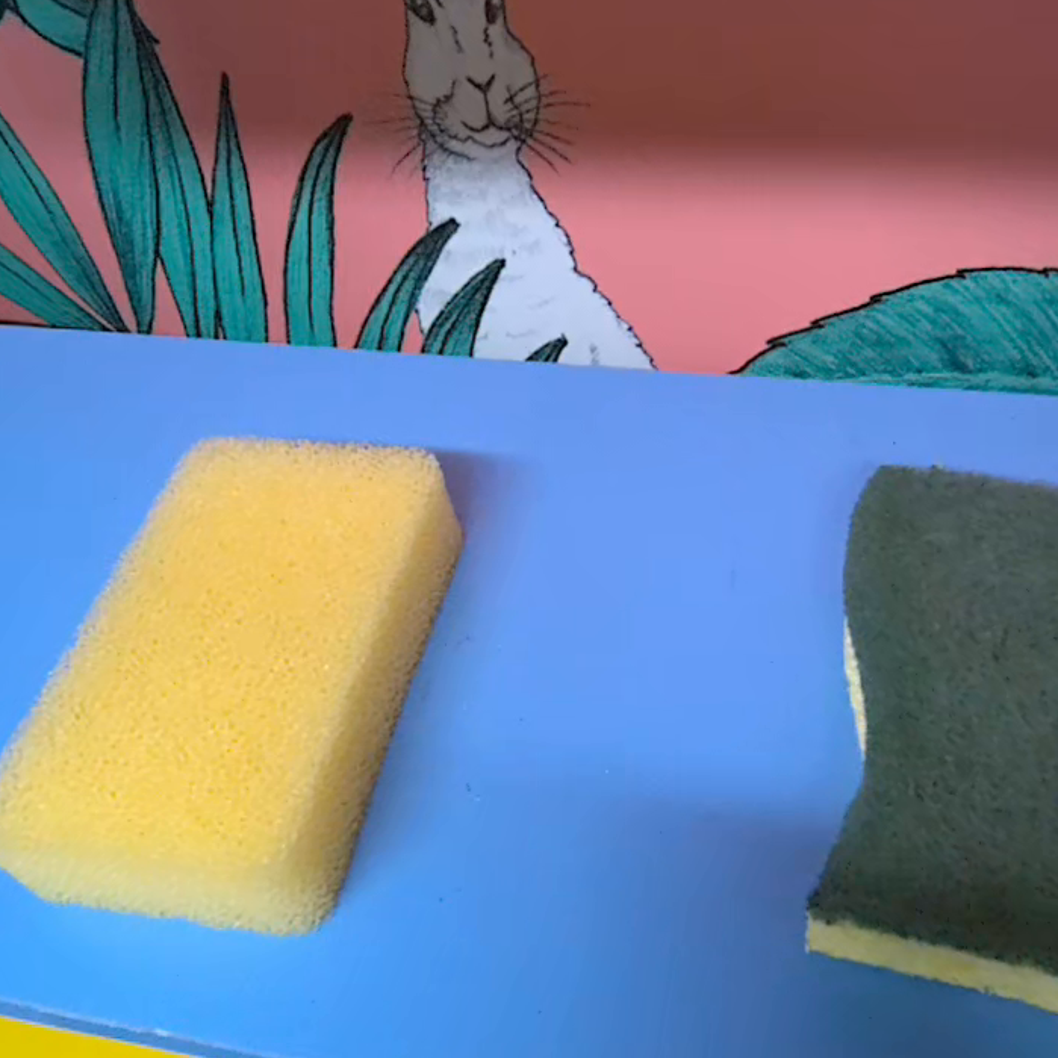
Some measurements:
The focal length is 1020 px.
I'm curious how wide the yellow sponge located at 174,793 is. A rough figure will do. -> 74 millimeters
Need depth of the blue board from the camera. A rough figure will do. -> 205 millimeters
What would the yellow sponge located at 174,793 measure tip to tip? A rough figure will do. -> 111 millimeters
